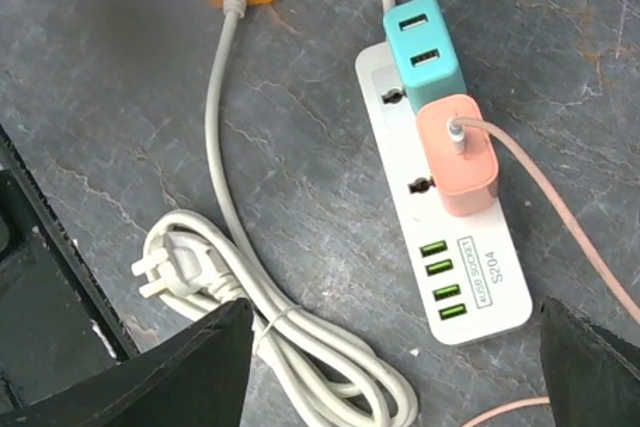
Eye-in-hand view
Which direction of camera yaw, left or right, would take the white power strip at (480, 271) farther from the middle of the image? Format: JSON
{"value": "left"}
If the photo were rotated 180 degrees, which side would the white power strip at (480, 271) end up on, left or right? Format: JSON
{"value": "left"}
